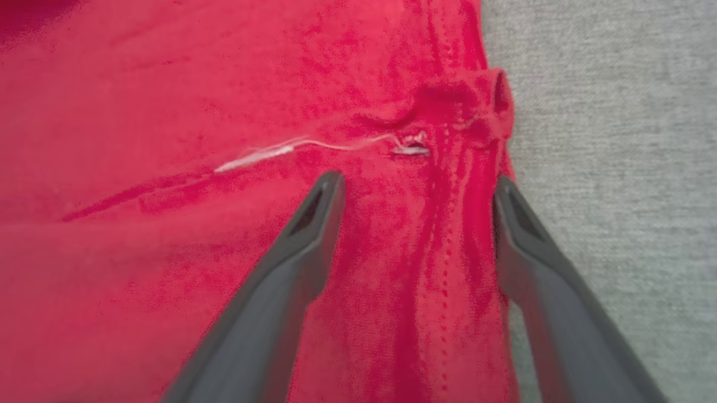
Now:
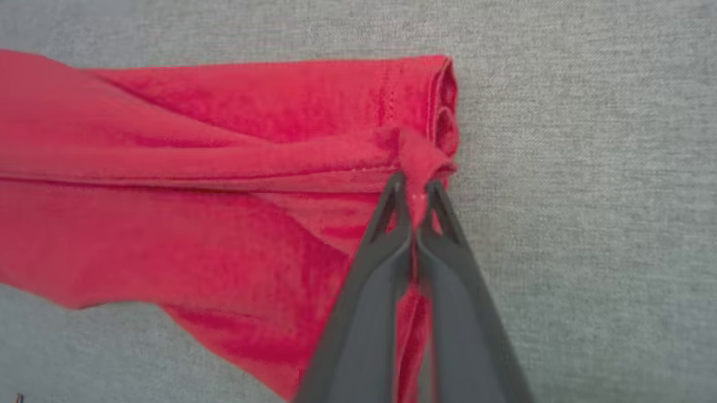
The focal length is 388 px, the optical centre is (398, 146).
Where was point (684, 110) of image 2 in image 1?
out of view
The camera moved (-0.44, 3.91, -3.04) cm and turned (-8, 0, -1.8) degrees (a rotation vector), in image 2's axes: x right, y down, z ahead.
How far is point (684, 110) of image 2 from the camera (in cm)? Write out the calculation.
Match in image 1: out of view, so can't triangulate
Depth by eye ≈ 11.5 cm
